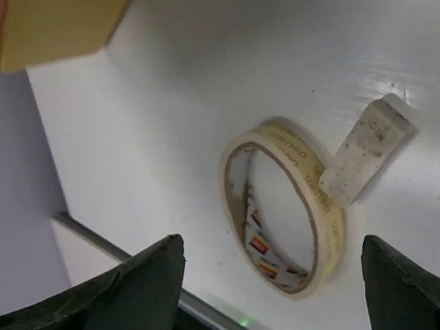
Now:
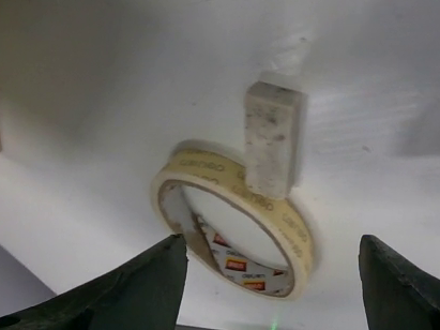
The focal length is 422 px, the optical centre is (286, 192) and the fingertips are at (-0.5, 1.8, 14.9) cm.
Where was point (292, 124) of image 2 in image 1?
[393, 149]
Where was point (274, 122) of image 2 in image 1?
[380, 139]
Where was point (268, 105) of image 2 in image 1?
[384, 122]
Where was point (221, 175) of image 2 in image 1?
[301, 160]
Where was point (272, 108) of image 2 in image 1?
[386, 126]
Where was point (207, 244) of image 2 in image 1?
[245, 215]
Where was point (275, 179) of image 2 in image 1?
[349, 187]
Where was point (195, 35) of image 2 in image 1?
[352, 35]
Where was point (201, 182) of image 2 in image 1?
[282, 158]
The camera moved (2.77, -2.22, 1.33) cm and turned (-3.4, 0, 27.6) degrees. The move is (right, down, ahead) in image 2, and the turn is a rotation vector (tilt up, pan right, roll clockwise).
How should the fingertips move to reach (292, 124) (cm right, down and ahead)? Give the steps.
In image 1: (393, 149)
Lens distortion: small
Without the rotation = (393, 149) rotated by (3.4, 0, -27.6) degrees = (356, 79)
Disparity in x = 356 - 292 = 64 px
Pixels from centre = 356 - 286 = 70 px
Depth = (focal length × move right - pixels from centre × move ahead) / disparity = (422 × 2.77 - 70 × 1.33) / 64 = (1168.94 - 93.1) / 64 = 1075.84 / 64 = 16.8 cm
Right of the camera = (x - centre x) × depth / focal length = (292 - 286) × 16.8 / 422 = 0.2 cm
Down from the camera = (y - centre y) × depth / focal length = (124 - 192) × 16.8 / 422 = -2.7 cm
From the fingertips = (right, down, depth) - fingertips = (0.2, -2.7, 16.8) - (-0.5, 1.8, 14.9) = (0.7, -4.5, 1.9) cm
Is that point where the fingertips would close? no
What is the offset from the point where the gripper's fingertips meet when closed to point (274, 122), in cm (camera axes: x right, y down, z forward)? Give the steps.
In image 1: (380, 139)
Lens distortion: small
Without the rotation = (380, 139) rotated by (3.4, 0, -27.6) degrees = (339, 76)
Disparity in x = 339 - 274 = 65 px
Pixels from centre = 339 - 286 = 53 px
Depth = (focal length × move right - pixels from centre × move ahead) / disparity = (422 × 2.77 - 53 × 1.33) / 65 = (1168.94 - 70.49) / 65 = 1098.45 / 65 = 16.9 cm
Right of the camera = (x - centre x) × depth / focal length = (274 - 286) × 16.9 / 422 = -0.5 cm
Down from the camera = (y - centre y) × depth / focal length = (122 - 192) × 16.9 / 422 = -2.8 cm
From the fingertips = (right, down, depth) - fingertips = (-0.5, -2.8, 16.9) - (-0.5, 1.8, 14.9) = (0.0, -4.6, 2.0) cm
Is that point where the fingertips would close? no
